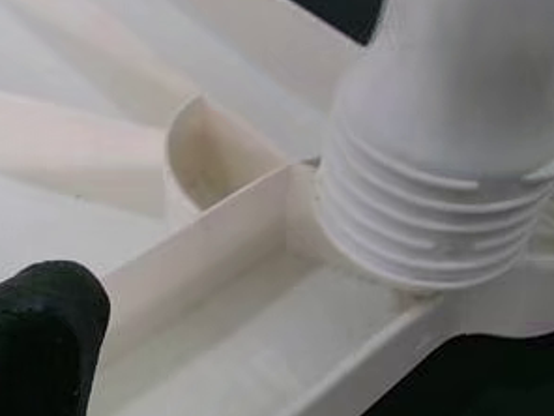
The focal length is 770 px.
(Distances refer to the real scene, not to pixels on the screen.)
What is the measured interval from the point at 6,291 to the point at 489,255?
4.37 inches

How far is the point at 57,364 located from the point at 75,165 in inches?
6.69

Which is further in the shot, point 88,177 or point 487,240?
point 88,177

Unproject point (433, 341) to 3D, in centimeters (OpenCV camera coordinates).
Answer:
(4.1, 3.5, 20.0)

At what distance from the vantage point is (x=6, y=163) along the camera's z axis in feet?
0.823

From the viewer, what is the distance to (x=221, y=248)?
20.9cm

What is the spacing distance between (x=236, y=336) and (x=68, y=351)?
0.120 meters

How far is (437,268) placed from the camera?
0.165 meters

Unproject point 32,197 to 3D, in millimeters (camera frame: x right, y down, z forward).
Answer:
(-79, -3, 247)

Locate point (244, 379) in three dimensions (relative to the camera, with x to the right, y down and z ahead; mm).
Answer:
(-8, 43, 193)

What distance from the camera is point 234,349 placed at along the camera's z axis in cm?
20.0

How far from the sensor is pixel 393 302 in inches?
8.13

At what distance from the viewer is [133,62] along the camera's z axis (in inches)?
10.48

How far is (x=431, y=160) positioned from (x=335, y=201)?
0.092 ft

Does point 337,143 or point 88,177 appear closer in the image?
point 337,143

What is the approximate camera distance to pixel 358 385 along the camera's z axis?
7.08 inches

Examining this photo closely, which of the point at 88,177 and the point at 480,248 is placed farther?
the point at 88,177

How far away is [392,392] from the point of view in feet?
0.680

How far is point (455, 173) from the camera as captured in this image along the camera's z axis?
0.151m

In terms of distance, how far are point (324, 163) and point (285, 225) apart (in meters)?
0.050

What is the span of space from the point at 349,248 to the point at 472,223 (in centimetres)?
2.9
